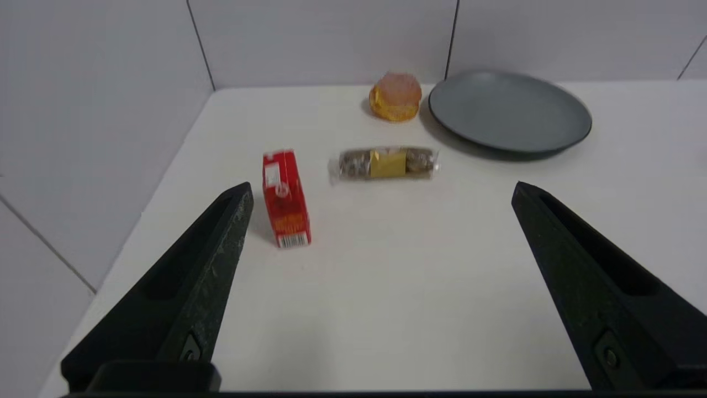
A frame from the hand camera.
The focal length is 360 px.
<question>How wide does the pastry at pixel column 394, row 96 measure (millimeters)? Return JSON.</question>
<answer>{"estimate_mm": 75}</answer>
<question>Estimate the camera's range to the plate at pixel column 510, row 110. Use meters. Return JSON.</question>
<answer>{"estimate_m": 0.533}</answer>
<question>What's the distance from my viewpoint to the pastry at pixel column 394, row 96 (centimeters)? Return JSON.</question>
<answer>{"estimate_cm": 50.0}</answer>
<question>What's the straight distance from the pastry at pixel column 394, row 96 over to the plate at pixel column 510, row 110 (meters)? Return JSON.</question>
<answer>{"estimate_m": 0.181}</answer>
